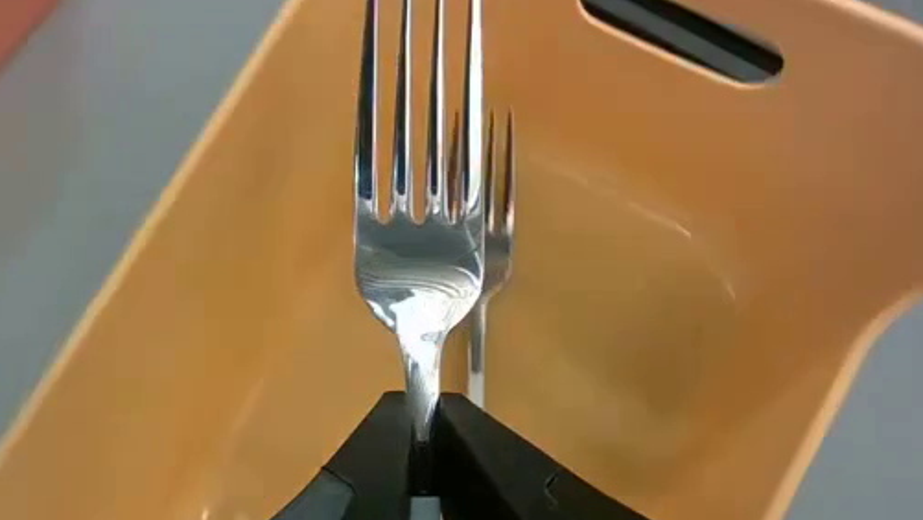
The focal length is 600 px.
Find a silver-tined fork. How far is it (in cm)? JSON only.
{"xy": [420, 259], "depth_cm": 11.7}
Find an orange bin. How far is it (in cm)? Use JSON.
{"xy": [743, 222], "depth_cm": 16.8}
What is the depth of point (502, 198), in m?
0.185
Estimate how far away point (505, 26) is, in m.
0.158
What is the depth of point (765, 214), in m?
0.160
